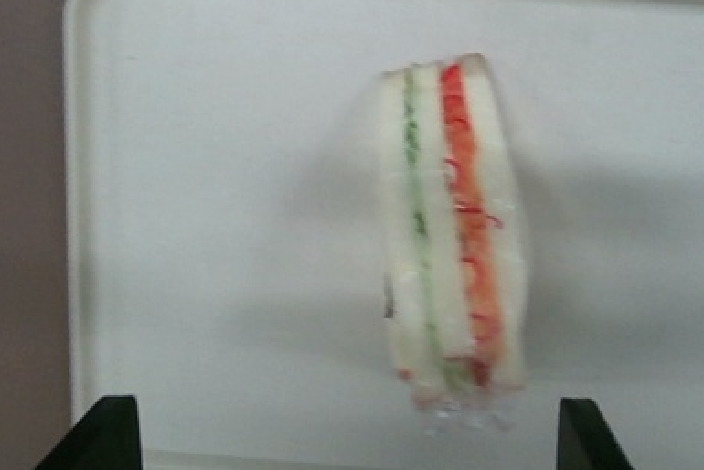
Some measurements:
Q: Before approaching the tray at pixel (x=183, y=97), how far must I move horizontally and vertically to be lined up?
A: Left by 9 cm; up by 6 cm.
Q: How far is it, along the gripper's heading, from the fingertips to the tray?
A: 18 cm.
